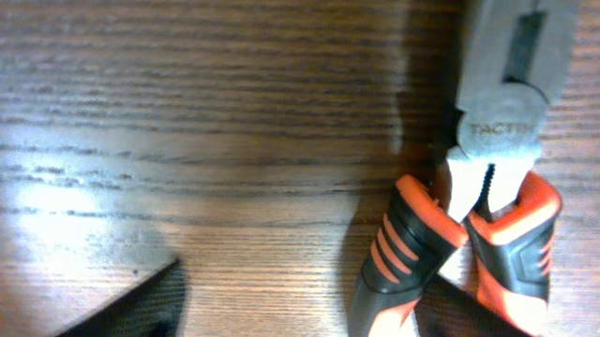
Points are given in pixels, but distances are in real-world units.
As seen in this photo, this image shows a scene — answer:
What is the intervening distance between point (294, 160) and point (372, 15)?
37 millimetres

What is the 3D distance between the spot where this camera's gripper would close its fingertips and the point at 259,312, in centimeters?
2.4

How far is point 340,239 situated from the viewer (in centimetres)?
9.0

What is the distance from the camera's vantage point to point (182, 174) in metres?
0.079

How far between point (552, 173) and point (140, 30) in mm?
105

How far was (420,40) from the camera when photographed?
63mm

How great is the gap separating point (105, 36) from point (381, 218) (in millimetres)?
80

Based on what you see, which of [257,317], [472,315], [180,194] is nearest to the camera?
[472,315]

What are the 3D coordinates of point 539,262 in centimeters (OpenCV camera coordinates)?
(5.7, 2.2, 7.1)

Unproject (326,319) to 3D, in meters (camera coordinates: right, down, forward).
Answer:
(0.011, 0.055, 0.108)

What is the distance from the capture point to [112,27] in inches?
2.46

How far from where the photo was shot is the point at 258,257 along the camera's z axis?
94 millimetres

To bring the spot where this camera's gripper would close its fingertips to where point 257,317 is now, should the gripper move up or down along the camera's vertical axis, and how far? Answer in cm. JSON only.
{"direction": "down", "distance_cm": 1.9}

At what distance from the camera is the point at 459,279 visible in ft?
0.320

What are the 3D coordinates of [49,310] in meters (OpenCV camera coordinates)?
(-0.089, 0.051, 0.108)

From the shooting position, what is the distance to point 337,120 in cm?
7.2

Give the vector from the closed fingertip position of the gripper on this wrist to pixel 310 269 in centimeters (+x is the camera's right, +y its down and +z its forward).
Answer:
(0.4, -0.3, 0.1)

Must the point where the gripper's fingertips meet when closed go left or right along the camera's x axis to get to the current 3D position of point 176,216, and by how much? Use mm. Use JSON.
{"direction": "left", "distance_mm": 34}

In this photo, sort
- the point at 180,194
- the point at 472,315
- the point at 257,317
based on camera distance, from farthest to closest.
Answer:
the point at 257,317 > the point at 180,194 > the point at 472,315

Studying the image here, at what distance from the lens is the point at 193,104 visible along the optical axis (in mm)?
70

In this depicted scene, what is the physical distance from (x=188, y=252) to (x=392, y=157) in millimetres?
66

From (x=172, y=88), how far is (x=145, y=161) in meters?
0.022

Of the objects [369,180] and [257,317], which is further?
[257,317]

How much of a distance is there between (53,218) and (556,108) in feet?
0.442

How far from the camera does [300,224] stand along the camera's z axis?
0.087m

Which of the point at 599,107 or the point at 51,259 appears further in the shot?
the point at 51,259

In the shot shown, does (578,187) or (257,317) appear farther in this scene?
(257,317)
